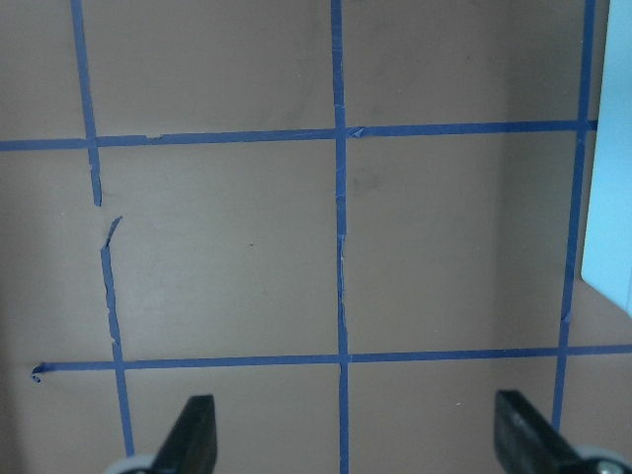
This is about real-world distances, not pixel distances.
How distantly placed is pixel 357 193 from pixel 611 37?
0.280m

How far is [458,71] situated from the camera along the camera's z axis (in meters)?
0.443

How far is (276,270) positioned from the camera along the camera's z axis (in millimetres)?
484

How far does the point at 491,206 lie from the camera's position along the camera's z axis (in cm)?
47.2

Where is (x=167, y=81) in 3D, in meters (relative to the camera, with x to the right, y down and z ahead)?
(-0.150, -0.148, 0.442)

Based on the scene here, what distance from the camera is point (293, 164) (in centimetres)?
46.1

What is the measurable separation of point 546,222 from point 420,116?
17.5cm

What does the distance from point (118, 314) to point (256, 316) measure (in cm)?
14.8

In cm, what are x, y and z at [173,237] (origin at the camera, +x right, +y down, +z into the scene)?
(-15.5, 0.4, 47.6)

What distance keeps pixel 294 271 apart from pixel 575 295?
30.4 centimetres

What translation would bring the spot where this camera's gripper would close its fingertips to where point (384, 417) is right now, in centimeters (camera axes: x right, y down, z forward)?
(6.1, 15.0, 36.3)

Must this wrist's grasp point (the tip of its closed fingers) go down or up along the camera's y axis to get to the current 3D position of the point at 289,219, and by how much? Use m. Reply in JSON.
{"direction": "up", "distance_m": 0.075}

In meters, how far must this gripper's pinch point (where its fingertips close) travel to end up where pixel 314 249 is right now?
0.324

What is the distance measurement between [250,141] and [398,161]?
0.492 feet

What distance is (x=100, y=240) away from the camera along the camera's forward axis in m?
0.476

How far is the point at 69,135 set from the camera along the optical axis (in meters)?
0.453

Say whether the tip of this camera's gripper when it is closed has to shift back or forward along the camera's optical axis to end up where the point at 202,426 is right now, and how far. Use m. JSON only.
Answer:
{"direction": "back", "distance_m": 0.031}

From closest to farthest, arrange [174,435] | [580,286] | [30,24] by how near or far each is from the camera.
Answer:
[174,435] < [30,24] < [580,286]

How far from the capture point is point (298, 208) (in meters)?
0.470

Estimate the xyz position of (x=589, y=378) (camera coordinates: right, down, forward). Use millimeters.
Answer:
(302, 164, 514)

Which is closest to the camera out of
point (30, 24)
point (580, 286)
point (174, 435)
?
point (174, 435)

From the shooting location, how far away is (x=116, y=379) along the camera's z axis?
51.0cm

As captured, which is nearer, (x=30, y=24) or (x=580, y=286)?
(x=30, y=24)

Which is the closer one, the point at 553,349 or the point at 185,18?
the point at 185,18

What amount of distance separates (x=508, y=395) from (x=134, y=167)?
0.421 metres

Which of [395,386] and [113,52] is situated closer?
[113,52]

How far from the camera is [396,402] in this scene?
519 mm
